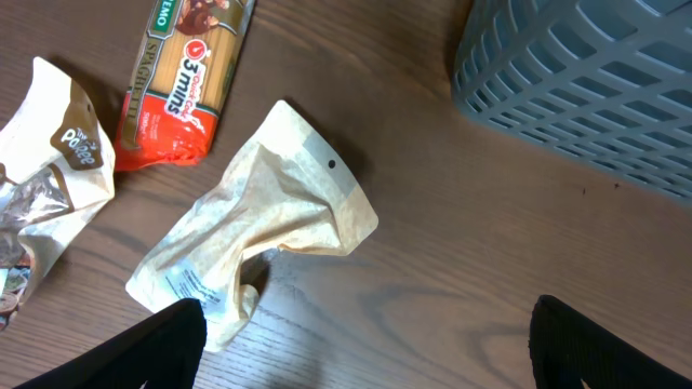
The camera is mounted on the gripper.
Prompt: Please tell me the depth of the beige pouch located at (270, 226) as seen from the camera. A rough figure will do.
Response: Approx. 293mm.

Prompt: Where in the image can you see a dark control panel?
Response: I don't see any dark control panel in this image.

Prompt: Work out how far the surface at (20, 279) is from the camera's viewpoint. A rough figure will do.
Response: Approx. 282mm.

